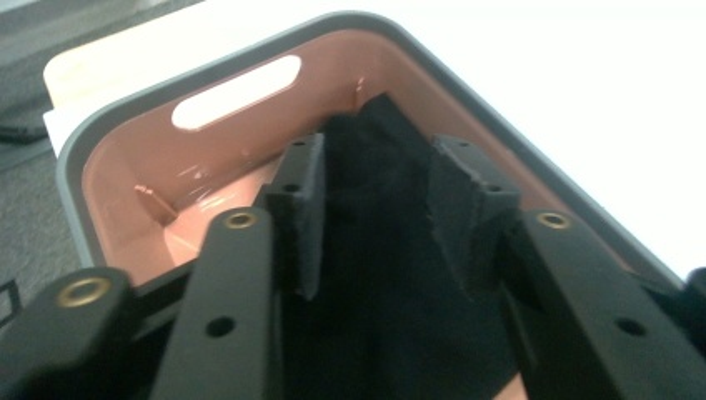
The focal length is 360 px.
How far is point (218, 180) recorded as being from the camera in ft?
0.836

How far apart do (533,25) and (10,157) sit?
4.803 feet

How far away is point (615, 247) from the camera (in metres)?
0.155

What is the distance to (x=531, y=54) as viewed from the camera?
0.323 meters

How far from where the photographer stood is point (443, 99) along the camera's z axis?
20.4 cm

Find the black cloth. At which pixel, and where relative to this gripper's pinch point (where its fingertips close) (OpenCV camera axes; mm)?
(375,275), offset (8, 48, 103)

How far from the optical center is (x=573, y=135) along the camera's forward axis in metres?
0.281

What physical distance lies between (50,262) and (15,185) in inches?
11.95

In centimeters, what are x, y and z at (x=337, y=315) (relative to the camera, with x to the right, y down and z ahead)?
(-0.9, 6.4, 20.1)

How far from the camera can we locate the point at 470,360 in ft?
0.633

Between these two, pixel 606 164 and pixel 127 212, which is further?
pixel 606 164

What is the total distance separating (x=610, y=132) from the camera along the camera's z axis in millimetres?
283

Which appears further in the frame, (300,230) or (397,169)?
(397,169)

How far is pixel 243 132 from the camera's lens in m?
0.241

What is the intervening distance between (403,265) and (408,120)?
0.097 m

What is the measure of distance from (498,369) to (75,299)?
0.196 meters

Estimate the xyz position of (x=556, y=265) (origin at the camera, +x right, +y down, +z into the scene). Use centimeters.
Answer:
(3.7, 1.2, 6.5)

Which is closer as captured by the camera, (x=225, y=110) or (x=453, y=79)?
(x=453, y=79)
